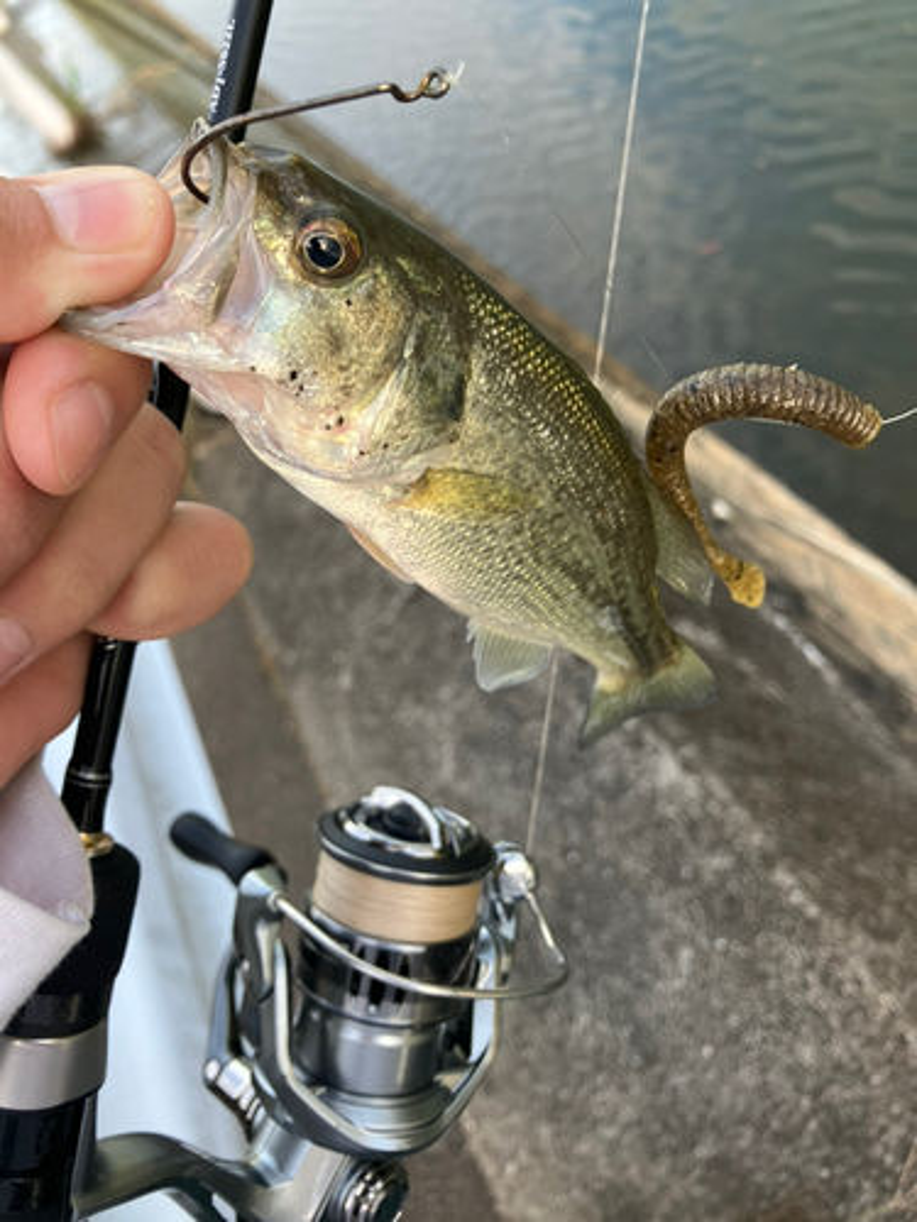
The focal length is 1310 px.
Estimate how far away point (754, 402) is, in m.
0.251
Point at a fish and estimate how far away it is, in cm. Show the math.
Pixel: (424, 424)
Endpoints: (165, 184), (712, 692)
Apparent size = sqrt((712 - 165)^2 + (692 - 184)^2) = 747 px
Real size ≈ 15.6 cm
Depth = focal length * real size / apparent size = 1310 * 15.6 / 747 = 27.4 cm
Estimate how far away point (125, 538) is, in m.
0.331
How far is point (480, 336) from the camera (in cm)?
27.2
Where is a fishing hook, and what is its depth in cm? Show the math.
Pixel: (316, 103)
Endpoints: (182, 155), (446, 72)
Apparent size = sqrt((446 - 182)^2 + (155 - 72)^2) = 277 px
Real size ≈ 4.9 cm
Depth = focal length * real size / apparent size = 1310 * 4.9 / 277 = 23.2 cm
